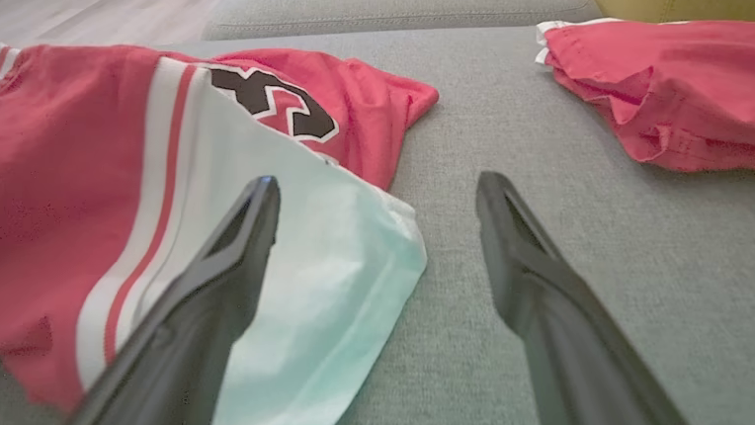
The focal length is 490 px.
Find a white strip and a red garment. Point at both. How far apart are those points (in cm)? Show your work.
White strip: at (161, 95), depth ≈ 17.5 cm
Red garment: at (714, 98), depth ≈ 23.3 cm
Offset across the image ≈ 24.2 cm
Depth offset = 23.3 - 17.5 = 5.8 cm
Total distance = √(offset across the image² + depth offset²) = √(24.2² + 5.8²) = 24.9 cm
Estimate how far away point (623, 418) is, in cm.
6.3
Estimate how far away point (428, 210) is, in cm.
23.9
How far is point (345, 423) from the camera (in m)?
0.165
